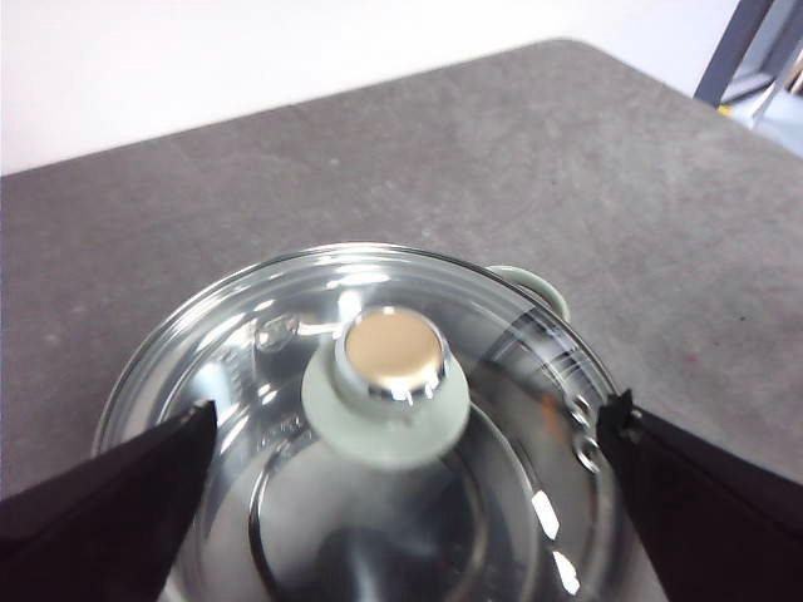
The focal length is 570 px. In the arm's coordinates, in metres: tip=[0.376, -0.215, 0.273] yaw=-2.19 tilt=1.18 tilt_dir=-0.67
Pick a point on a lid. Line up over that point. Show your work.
Lid: pixel (365, 428)
Going straight down, the gripper lands: below the image
Gap right in the image ≈ -0.009 m
Gap up in the image ≈ 0.055 m
Image right, in the arm's axes = (cos(yaw), sin(yaw)) = (cos(-2.19), sin(-2.19)) = (-0.580, -0.814)
Image up, in the arm's axes = (-sin(yaw), cos(yaw)) = (0.814, -0.580)
Move = gap right * image right + gap up * image up = -0.009 * (-0.580, -0.814) + 0.055 * (0.814, -0.580) = (0.050, -0.025) m
Target = tip + move = (0.376, -0.215) + (0.050, -0.025) = (0.426, -0.240) m
Distance to move = sqrt(0.050^2 + (-0.025)^2) = 0.056 m
Lined up before moving (within 0.02 m)? 0.056 >= 0.02, so no
